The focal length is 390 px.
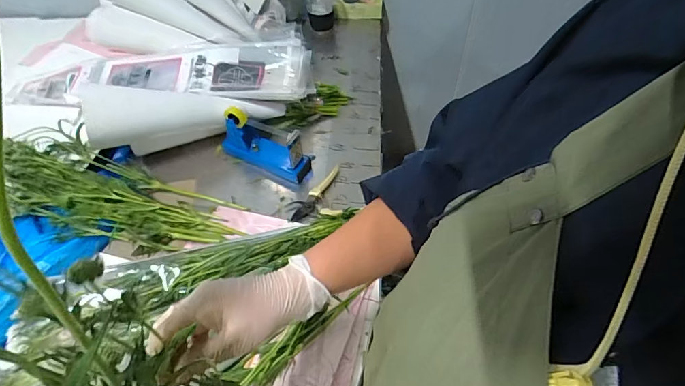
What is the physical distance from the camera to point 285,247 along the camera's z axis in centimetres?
68.4

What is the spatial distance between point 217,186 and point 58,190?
0.277 metres

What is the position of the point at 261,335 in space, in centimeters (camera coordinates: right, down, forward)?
(-6.7, 11.8, 32.9)

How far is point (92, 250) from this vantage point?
711mm

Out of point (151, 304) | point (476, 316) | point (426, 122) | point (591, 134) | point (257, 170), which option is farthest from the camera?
point (426, 122)

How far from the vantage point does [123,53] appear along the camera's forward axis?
0.918 m

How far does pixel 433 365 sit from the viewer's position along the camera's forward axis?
0.236 metres

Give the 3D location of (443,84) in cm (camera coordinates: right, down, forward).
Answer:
(31.9, -34.1, 121.2)

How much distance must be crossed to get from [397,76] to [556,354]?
1.064m

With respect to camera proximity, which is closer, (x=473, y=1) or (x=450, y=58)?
(x=473, y=1)

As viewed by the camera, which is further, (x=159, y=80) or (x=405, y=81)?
(x=405, y=81)

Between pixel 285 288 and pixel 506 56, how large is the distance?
113.8cm

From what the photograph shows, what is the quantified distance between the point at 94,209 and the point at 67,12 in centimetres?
89.7

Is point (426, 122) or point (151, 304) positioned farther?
point (426, 122)

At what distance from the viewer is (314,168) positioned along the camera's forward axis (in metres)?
0.821

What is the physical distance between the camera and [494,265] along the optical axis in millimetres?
220

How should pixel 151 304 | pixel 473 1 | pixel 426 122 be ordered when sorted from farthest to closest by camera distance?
1. pixel 426 122
2. pixel 473 1
3. pixel 151 304

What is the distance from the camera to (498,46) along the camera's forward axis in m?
1.152

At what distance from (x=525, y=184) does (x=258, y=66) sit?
2.430ft

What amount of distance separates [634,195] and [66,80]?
3.517 ft

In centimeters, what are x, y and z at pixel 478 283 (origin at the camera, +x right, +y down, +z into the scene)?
(7.8, 5.1, 22.3)

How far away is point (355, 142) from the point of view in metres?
0.839

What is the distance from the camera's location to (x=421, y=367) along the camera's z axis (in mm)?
249
